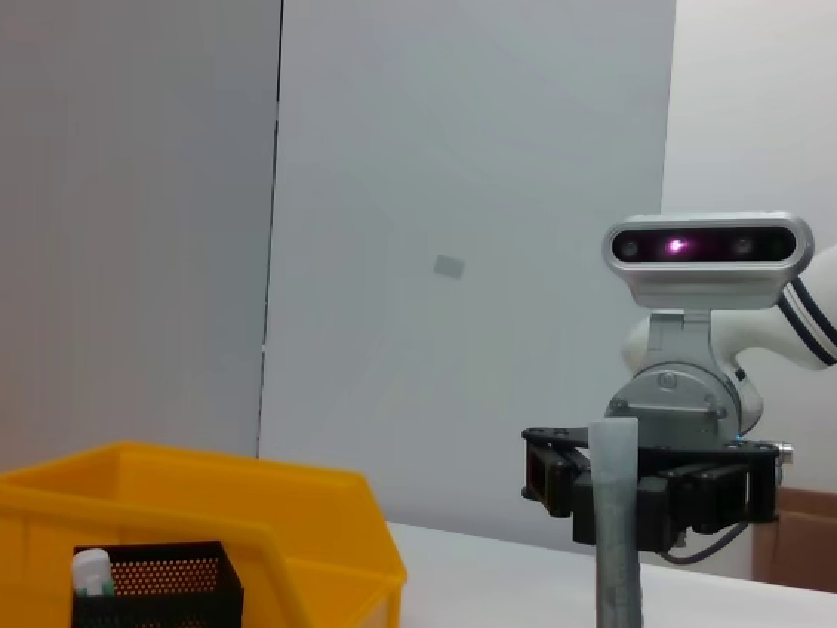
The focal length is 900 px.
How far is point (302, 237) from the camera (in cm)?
96.5
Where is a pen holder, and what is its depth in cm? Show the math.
Pixel: (157, 600)
Endpoints: (71, 599), (243, 599)
Span in pixels = 243 − 71 = 172 px
Physical span ≈ 7.1 cm
Distance = focal length × physical span / span in pixels = 900 × 7.1 / 172 = 37.2 cm
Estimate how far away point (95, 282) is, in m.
0.70
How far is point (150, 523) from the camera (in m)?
0.47
